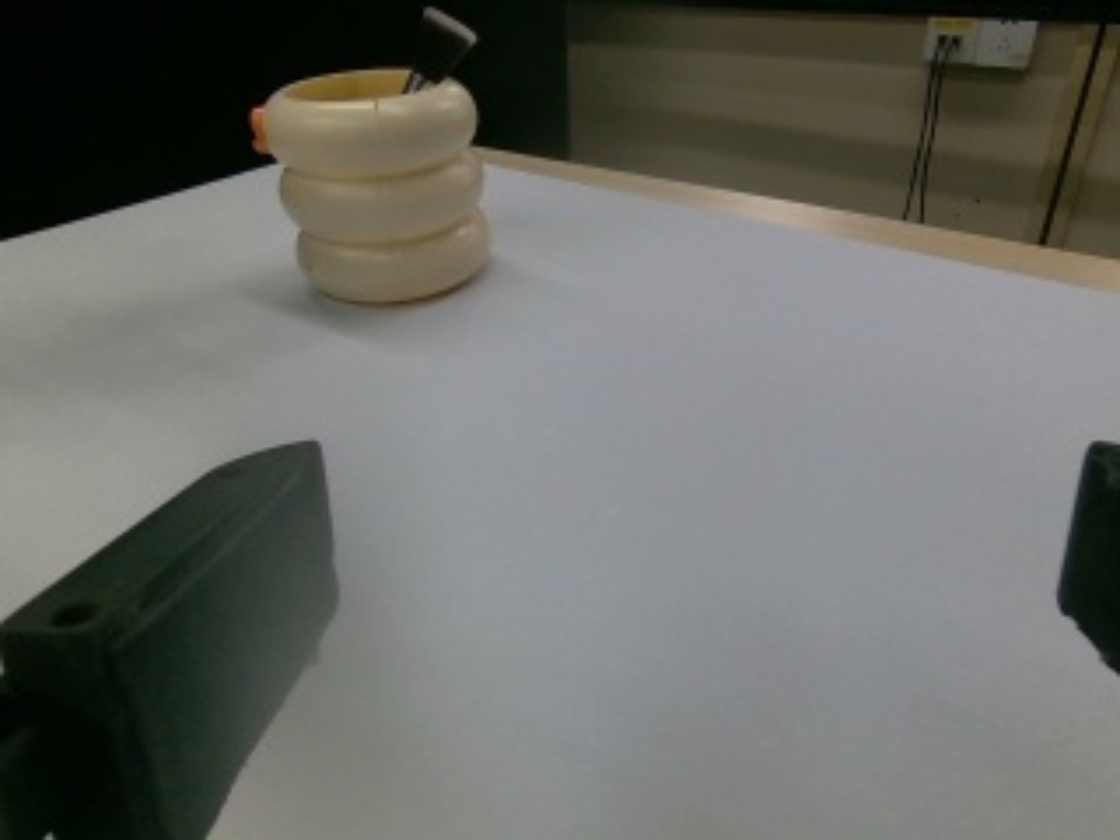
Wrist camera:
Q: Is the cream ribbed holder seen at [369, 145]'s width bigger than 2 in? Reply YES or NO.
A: YES
